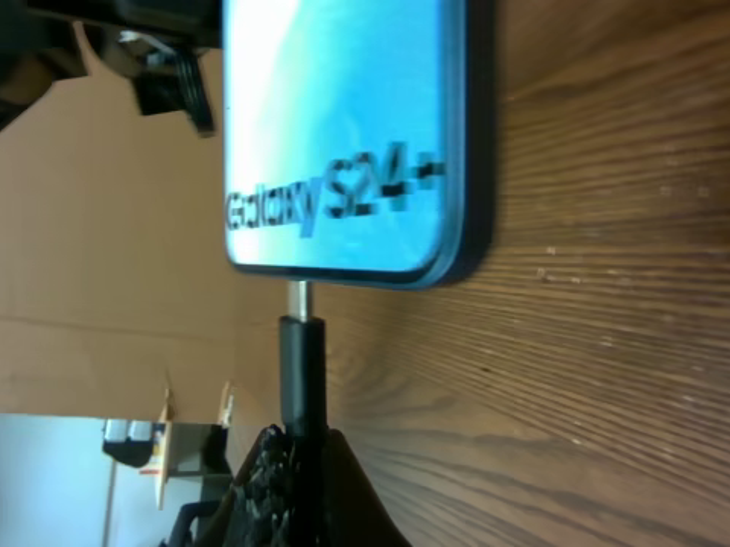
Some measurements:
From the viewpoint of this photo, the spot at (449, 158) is 2.2 in away.
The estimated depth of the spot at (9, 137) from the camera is 27.9 in.
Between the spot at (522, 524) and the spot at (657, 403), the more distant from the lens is the spot at (522, 524).
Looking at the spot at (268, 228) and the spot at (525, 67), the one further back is the spot at (525, 67).
